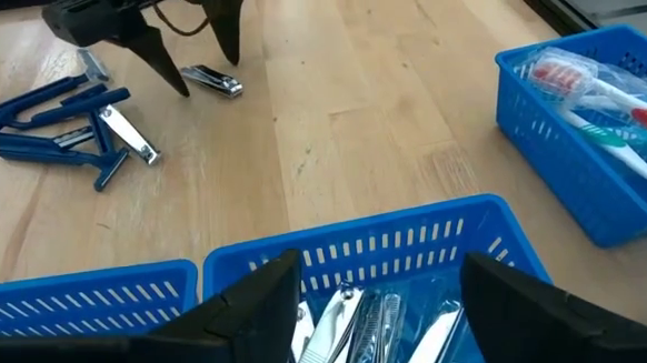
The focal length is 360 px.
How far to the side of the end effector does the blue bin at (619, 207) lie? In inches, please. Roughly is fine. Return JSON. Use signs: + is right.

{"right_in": 6}

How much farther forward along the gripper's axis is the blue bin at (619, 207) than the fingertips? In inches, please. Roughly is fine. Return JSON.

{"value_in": 3}

